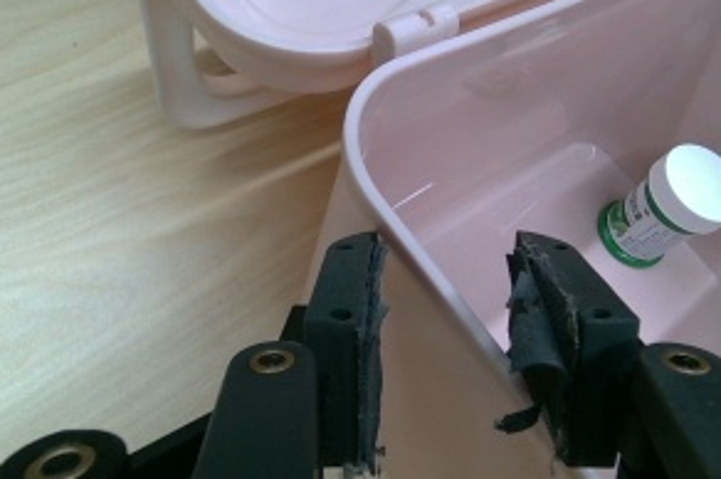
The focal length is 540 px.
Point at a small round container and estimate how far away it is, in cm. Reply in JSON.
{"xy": [687, 198], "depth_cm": 23.0}
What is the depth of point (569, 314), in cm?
7.7
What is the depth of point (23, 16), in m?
0.241
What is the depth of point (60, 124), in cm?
22.4
